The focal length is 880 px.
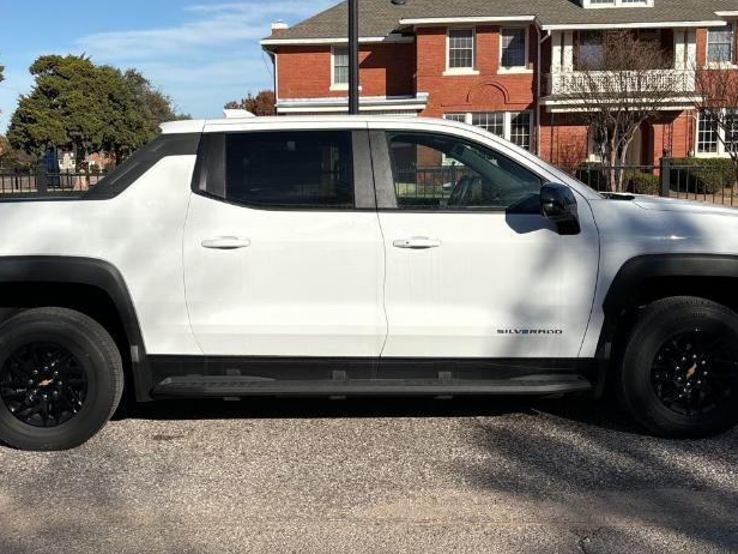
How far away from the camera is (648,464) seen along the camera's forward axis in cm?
485

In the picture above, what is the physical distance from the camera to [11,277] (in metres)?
4.67

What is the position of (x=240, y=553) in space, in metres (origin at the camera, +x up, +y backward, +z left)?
(-1.17, -3.74, 0.55)

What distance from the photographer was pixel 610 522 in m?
4.10

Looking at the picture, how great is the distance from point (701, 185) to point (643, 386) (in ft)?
72.5

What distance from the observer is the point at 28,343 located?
4754 mm

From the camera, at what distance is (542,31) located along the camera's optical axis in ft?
107

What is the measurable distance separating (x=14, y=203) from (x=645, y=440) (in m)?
3.84

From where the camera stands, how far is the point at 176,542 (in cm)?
383

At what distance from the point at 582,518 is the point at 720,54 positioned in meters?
32.7

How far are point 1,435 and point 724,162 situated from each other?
26.2 metres

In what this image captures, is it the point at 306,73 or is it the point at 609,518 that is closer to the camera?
the point at 609,518

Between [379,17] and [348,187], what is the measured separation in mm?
31680

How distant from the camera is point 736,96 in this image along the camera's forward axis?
30.2 m

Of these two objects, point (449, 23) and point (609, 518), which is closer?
point (609, 518)

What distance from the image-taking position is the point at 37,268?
4.67 meters

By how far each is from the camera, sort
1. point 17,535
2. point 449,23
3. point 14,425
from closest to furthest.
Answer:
point 17,535 → point 14,425 → point 449,23

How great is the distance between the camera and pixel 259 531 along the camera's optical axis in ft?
13.0

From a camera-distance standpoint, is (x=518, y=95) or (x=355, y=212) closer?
(x=355, y=212)

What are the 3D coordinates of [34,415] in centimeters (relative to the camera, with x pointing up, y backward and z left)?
(-78, -489, 190)

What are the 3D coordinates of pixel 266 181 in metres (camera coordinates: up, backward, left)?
(0.54, -4.89, 0.58)

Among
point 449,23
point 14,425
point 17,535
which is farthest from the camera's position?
point 449,23

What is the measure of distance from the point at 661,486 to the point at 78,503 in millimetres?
2904
